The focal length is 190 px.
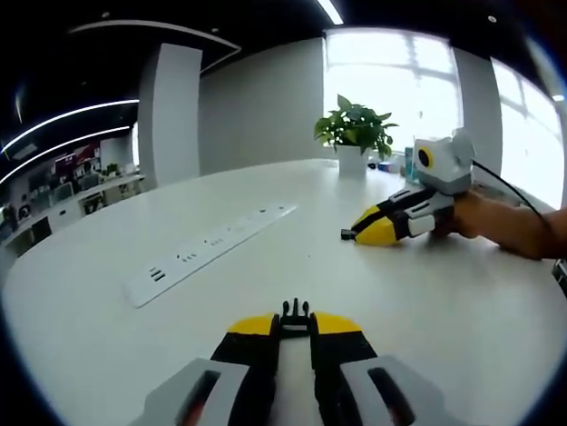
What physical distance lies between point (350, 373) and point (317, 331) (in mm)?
32

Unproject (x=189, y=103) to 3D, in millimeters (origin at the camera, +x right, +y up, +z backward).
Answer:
(-1267, 1486, -2047)

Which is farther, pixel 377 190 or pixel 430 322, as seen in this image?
pixel 377 190

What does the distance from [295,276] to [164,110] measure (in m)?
2.54

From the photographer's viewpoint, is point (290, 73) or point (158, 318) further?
point (290, 73)

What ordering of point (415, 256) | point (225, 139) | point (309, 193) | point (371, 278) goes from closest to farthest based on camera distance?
1. point (371, 278)
2. point (415, 256)
3. point (309, 193)
4. point (225, 139)

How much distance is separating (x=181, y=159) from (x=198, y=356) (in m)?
2.52

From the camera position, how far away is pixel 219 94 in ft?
9.07

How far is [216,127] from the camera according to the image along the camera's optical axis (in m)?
2.96

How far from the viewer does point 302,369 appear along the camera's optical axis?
0.08 metres

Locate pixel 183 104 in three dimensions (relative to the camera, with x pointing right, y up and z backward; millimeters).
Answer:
(-1311, 1444, -1980)

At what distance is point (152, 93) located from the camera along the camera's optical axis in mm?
1584

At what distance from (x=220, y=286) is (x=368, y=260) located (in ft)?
0.50

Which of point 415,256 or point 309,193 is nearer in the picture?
point 415,256

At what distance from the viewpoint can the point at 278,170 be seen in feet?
2.76

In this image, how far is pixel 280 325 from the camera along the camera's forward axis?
0.11m

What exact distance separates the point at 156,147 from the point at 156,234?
84.80 inches

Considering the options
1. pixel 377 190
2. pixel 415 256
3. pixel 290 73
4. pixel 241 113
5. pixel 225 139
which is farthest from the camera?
pixel 225 139

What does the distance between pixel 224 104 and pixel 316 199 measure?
3.16 metres

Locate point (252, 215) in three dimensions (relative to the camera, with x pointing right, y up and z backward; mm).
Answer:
(-51, -4, -315)

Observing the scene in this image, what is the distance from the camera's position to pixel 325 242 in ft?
0.74

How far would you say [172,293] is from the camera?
14.0 cm

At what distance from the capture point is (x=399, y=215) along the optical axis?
19.3cm
